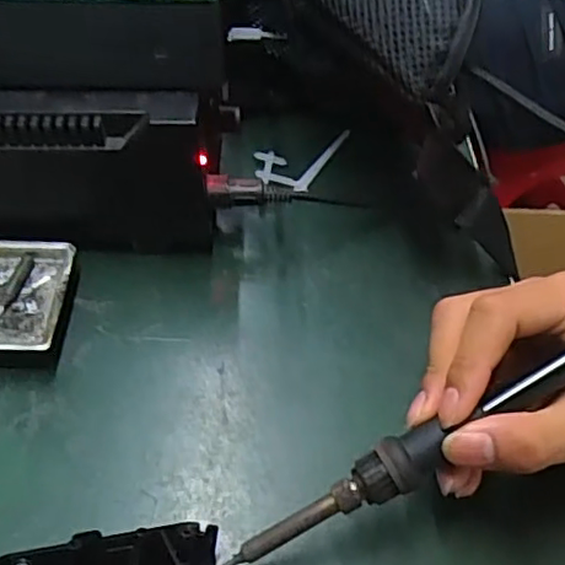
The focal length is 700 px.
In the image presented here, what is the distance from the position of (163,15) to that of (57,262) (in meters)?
0.142

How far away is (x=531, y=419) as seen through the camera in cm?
26.1

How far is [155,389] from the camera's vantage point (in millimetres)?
341

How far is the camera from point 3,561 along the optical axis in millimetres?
243

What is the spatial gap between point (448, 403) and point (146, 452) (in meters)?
0.140

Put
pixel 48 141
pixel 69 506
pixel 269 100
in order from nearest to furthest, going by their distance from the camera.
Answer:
1. pixel 69 506
2. pixel 48 141
3. pixel 269 100

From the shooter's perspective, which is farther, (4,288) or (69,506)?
(4,288)

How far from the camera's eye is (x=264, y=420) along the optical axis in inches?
13.12

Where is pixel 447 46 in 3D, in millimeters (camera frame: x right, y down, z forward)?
(77, -110, 323)

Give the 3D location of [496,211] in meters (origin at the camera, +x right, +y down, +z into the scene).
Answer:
(0.117, -0.038, 0.377)

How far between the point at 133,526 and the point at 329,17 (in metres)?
0.262

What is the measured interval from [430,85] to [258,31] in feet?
0.286

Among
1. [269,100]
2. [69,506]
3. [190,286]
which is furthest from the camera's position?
[269,100]

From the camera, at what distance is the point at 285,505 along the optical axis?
306mm

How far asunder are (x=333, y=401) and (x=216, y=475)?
0.069 m

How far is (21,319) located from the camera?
35.2cm

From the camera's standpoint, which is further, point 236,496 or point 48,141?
point 48,141

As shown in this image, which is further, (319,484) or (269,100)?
(269,100)

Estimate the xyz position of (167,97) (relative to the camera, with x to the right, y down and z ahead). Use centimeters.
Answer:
(-5.6, -9.0, 34.2)

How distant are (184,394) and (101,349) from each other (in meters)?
0.052

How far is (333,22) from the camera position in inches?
13.97

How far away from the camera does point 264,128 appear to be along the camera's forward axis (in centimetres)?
47.0

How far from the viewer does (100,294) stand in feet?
1.246
